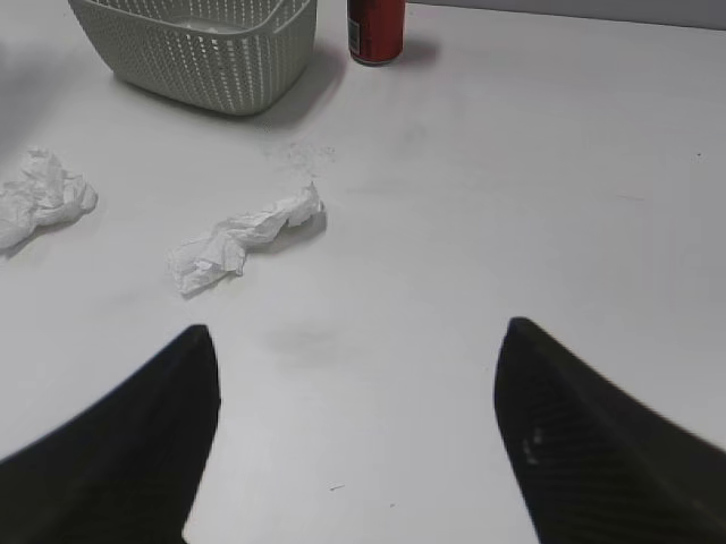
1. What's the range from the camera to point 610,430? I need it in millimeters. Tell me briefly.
From the viewpoint of this photo, point 610,430 is 79 mm away.
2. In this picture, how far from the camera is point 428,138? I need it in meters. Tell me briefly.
In this image, the depth of point 428,138 is roughly 0.484 m.
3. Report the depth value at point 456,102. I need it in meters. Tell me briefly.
From the lens, point 456,102 is about 0.515 m away.
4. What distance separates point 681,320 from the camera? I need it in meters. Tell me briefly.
Point 681,320 sits 0.368 m from the camera.
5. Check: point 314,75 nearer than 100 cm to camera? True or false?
True.
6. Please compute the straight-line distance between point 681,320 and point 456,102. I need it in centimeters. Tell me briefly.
The straight-line distance between point 681,320 and point 456,102 is 26.5 cm.
